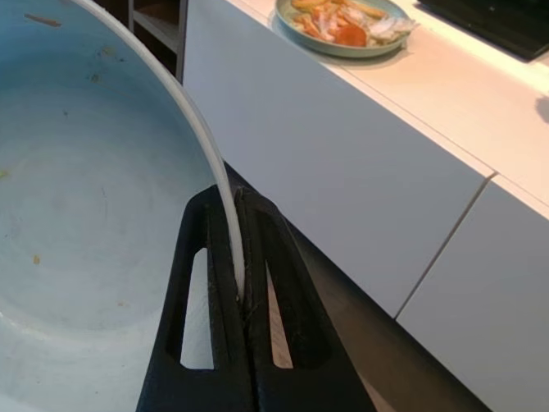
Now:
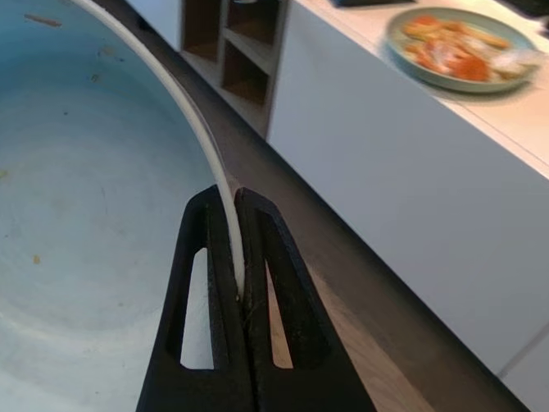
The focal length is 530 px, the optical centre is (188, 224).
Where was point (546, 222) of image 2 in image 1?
[421, 170]
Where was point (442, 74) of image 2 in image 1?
[326, 41]
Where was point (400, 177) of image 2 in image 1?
[299, 142]
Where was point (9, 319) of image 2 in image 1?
moved
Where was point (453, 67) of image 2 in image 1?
[336, 35]
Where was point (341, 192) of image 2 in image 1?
[250, 162]
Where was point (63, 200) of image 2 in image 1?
moved
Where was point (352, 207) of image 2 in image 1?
[261, 175]
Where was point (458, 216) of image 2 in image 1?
[350, 173]
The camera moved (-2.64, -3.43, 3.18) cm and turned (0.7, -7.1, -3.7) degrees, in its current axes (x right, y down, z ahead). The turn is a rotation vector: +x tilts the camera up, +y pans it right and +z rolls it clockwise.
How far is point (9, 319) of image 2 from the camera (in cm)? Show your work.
Same point in image 1: it moved, so can't triangulate
Depth by eye ≈ 17.5 cm
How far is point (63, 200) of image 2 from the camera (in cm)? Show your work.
Same point in image 1: it moved, so can't triangulate
Depth by eye ≈ 17.0 cm
